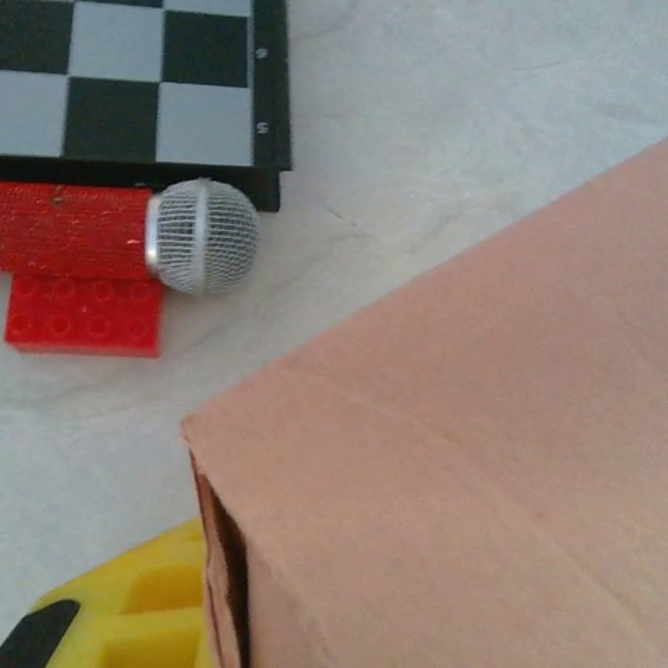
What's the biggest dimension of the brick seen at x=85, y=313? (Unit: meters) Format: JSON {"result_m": 0.064}
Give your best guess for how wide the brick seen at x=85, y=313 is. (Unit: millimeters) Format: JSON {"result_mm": 32}
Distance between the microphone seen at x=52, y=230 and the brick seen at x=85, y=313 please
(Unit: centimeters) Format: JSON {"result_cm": 3.7}
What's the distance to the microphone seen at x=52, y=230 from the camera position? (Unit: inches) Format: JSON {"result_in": 8.7}
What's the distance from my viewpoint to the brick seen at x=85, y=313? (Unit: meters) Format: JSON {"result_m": 0.233}
